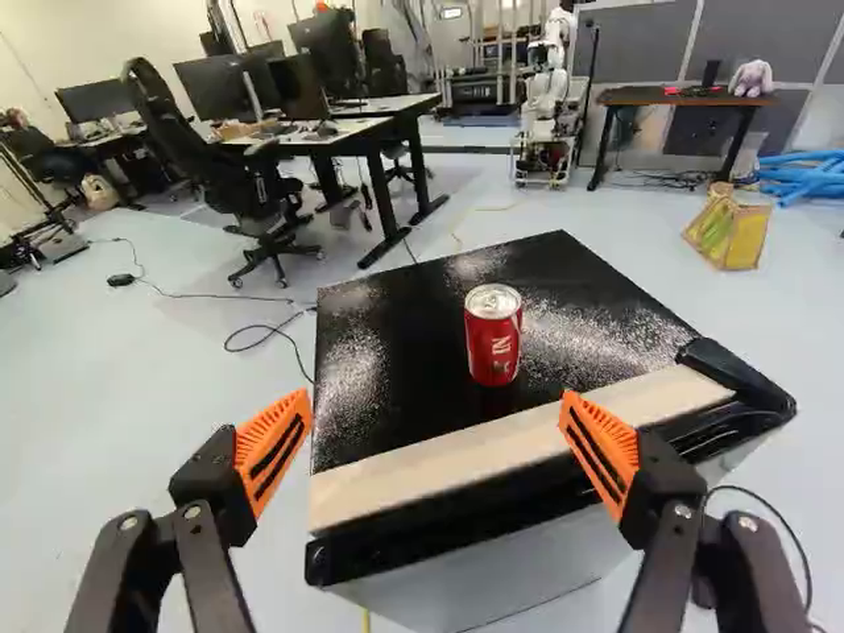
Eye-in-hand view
Question: How big is the red can along its longest side in inches? Just the number.
Answer: 4.5

Question: Looking at the picture, what's the actual width of the red can in inches? Just the number.
Answer: 2.2

Question: I want to know how far the red can is from the black fridge. Answer in inches. Just the number.
Answer: 6.0

